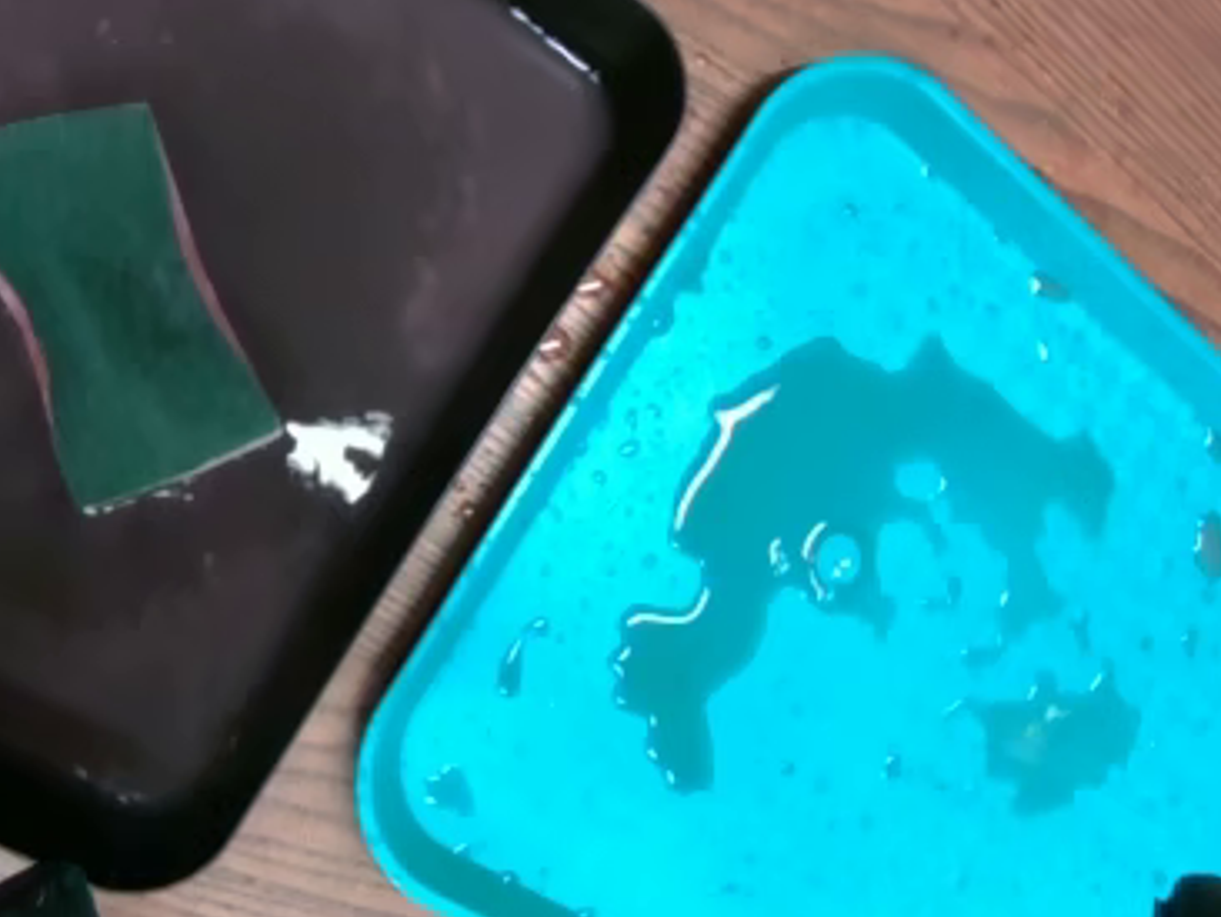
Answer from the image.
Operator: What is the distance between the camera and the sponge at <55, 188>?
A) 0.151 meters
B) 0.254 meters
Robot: B) 0.254 meters
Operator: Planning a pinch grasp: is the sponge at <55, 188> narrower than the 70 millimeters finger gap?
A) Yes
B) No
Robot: A) Yes
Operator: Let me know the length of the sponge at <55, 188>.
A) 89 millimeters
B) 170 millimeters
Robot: A) 89 millimeters
